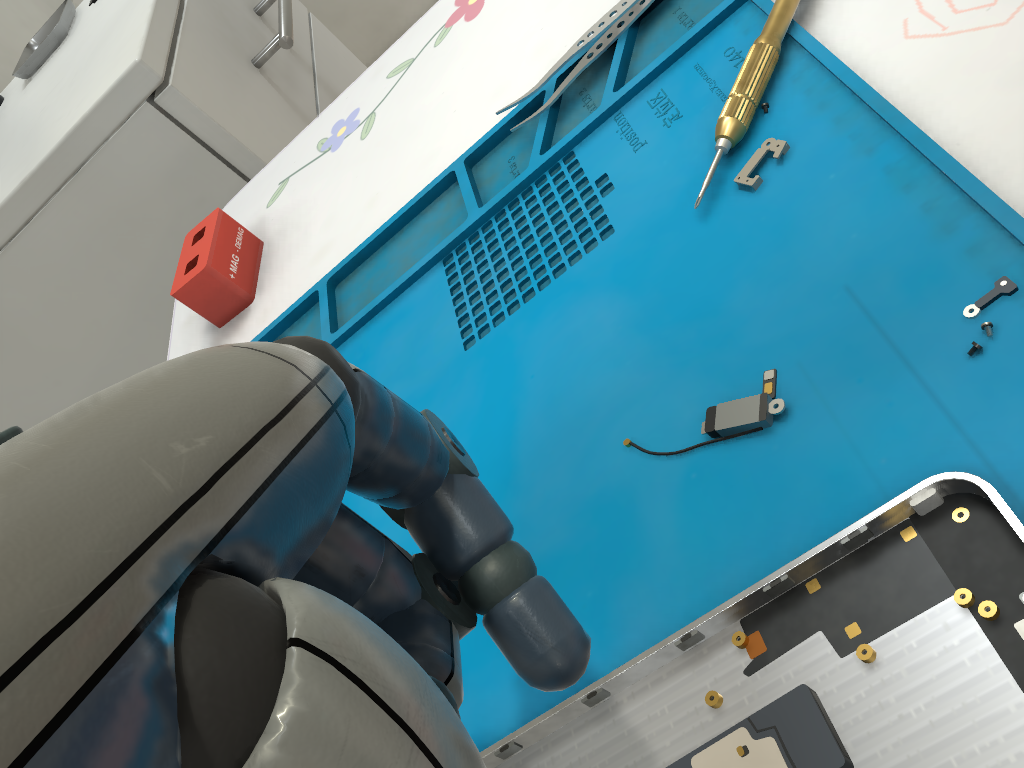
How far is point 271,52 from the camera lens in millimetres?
817

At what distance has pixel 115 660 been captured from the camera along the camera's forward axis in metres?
0.07

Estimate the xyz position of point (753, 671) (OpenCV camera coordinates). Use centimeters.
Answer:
(5.0, 6.0, 20.2)

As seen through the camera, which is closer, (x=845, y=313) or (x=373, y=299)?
(x=845, y=313)

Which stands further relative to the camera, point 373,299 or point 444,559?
point 373,299

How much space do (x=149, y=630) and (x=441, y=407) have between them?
25.5 centimetres

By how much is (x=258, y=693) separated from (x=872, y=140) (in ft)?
0.78

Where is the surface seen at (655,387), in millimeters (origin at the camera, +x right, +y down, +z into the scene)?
(39, 1, 267)

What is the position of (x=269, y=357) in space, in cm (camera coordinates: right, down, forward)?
(-2.9, -0.3, 11.7)

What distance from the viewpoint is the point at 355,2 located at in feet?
7.03

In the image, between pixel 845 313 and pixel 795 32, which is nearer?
pixel 845 313

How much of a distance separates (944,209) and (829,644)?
0.11 meters

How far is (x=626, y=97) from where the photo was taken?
1.160ft

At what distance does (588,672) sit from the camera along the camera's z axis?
0.23 metres

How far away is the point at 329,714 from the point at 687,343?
0.20 meters

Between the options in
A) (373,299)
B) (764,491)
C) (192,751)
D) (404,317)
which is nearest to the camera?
(192,751)

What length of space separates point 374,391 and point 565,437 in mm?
143

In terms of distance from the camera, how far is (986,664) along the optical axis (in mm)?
174

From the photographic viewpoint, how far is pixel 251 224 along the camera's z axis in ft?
1.82

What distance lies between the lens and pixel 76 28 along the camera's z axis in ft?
3.10

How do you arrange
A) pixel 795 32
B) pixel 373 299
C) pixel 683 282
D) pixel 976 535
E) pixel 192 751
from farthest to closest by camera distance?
pixel 373 299, pixel 795 32, pixel 683 282, pixel 976 535, pixel 192 751

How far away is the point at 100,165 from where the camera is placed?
2.248 feet

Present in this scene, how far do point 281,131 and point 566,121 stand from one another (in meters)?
0.46
